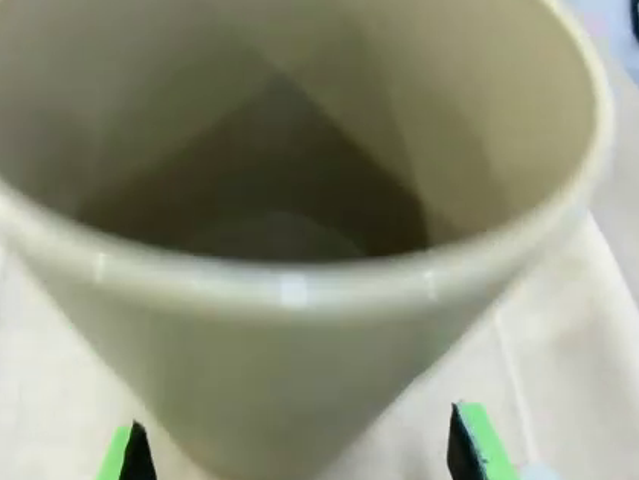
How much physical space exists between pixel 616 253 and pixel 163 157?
0.243 metres

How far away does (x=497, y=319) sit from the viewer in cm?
22.0

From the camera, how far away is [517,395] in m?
0.201

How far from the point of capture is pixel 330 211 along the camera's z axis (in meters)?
0.134

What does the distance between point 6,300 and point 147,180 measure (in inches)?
5.17

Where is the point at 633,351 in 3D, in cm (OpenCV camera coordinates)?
(12.8, 4.4, 19.7)

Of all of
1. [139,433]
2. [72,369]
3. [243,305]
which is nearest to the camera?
[243,305]

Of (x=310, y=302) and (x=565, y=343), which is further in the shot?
(x=565, y=343)

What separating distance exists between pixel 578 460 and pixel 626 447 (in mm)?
20

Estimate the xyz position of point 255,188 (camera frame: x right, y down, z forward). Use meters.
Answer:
(-0.015, -0.012, 0.129)

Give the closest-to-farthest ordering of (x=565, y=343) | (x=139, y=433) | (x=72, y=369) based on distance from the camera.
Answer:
(x=139, y=433) → (x=72, y=369) → (x=565, y=343)

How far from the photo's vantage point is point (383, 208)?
0.416 feet

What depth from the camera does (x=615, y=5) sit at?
1651mm

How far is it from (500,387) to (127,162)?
6.39 inches

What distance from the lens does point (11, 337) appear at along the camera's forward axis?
0.628 feet

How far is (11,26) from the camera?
78 millimetres

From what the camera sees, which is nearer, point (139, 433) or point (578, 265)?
point (139, 433)

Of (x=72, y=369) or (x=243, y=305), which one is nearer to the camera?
(x=243, y=305)

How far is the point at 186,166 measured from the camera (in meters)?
0.118

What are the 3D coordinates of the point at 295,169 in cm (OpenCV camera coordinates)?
(-0.6, -1.6, 12.7)

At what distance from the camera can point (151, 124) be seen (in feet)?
0.360

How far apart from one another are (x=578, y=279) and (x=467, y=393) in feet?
0.238

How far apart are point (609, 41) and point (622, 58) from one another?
0.373 feet
